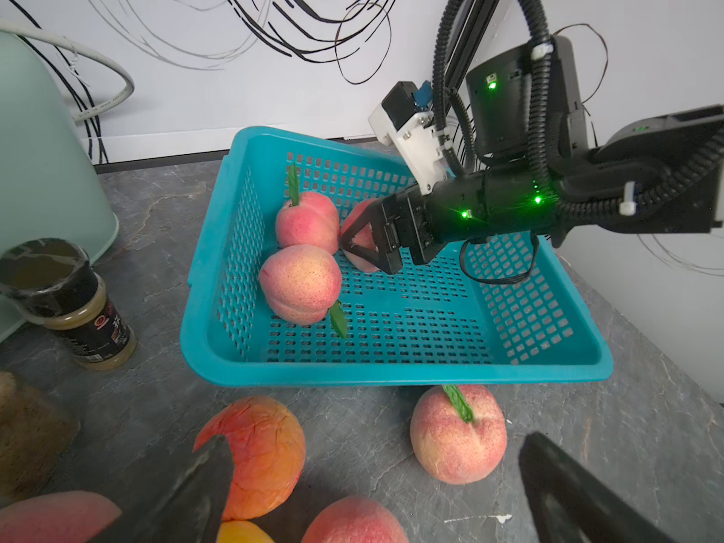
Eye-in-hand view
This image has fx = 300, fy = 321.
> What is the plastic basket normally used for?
Holding or carrying items
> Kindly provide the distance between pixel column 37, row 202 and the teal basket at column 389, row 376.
10.8 inches
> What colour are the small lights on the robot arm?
The small lights are green.
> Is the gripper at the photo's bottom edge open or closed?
Open
